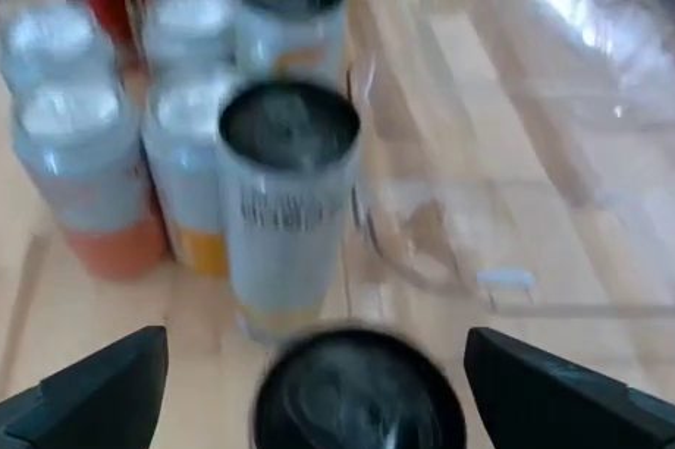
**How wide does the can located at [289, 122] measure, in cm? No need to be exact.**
Best guess: 5 cm.

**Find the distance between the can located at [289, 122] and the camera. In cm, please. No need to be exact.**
Somewhere near 18 cm.

